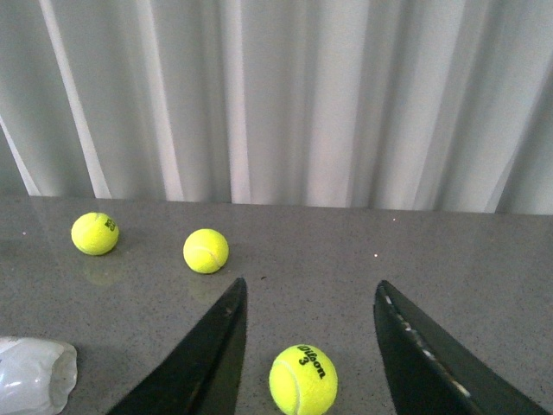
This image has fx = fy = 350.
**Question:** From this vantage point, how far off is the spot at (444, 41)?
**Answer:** 551 millimetres

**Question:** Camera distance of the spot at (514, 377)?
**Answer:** 389 millimetres

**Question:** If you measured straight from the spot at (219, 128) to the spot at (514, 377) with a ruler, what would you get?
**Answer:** 585 millimetres

